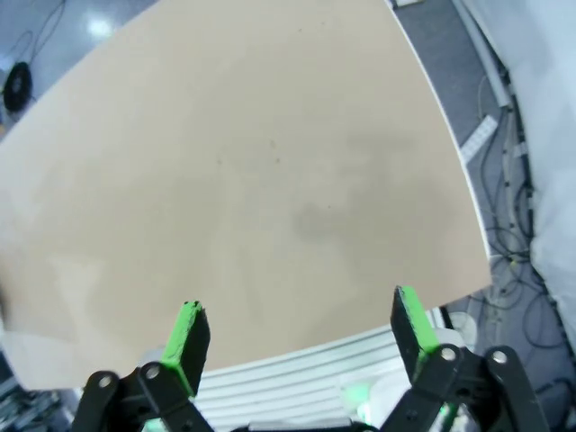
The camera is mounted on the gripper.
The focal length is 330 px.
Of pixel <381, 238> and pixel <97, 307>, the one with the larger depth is pixel <97, 307>.
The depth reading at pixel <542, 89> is 32.5 inches.
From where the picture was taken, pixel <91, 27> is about 53.1 inches away.
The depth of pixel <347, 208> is 16.2 inches.
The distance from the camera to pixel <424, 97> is 14.7 inches.
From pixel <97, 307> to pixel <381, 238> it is 20.1 inches.
